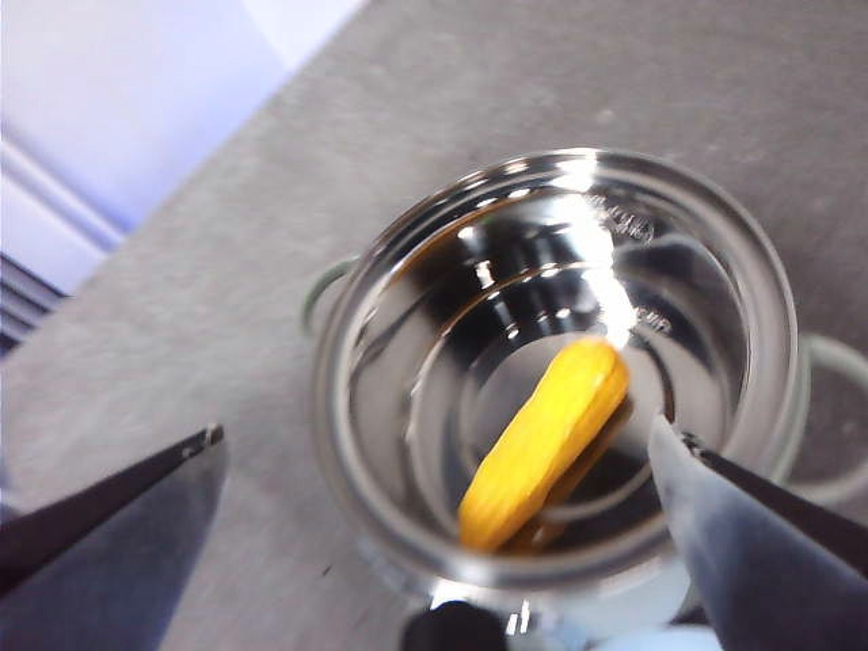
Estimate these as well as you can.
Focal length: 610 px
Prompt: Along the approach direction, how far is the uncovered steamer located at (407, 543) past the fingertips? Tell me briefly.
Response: Around 4.4 inches to go.

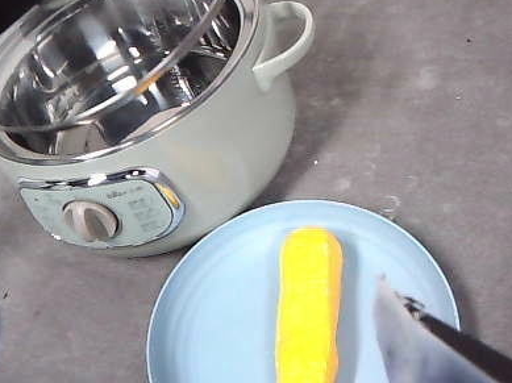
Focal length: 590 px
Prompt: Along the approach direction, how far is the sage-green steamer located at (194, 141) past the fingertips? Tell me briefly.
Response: Around 10.7 inches to go.

